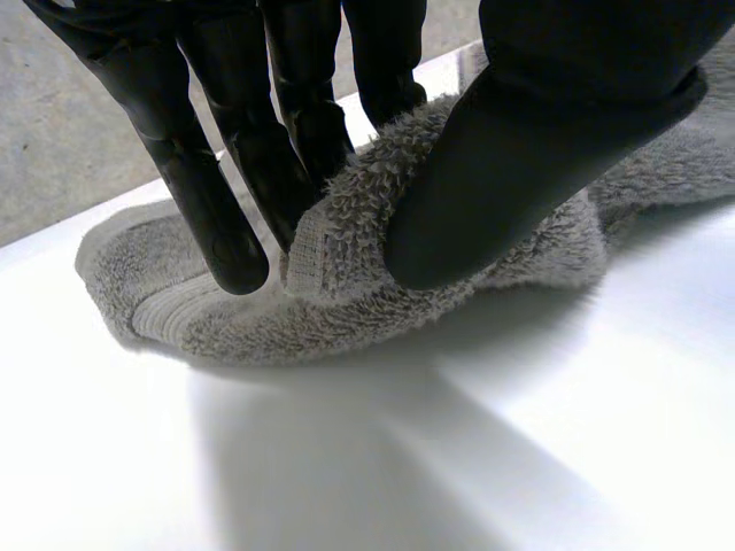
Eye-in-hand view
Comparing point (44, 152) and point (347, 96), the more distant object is point (347, 96).
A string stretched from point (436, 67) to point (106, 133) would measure 54.8 centimeters.
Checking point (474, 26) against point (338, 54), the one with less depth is point (338, 54).
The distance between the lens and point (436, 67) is 80.2 centimeters.
